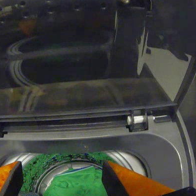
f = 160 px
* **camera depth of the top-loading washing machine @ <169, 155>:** 21.0 cm
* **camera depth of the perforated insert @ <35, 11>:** 11.4 cm
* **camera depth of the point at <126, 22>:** 13.5 cm
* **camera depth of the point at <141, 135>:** 22.2 cm
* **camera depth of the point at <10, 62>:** 15.2 cm
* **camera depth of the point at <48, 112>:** 21.7 cm
